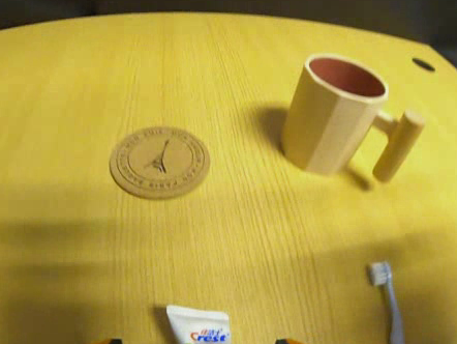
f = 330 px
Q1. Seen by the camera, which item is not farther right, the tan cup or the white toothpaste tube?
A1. the white toothpaste tube

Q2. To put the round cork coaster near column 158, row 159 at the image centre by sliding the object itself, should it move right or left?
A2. right

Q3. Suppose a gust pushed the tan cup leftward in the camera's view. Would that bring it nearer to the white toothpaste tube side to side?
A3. yes

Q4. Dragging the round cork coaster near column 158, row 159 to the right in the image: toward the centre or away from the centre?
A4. toward the centre

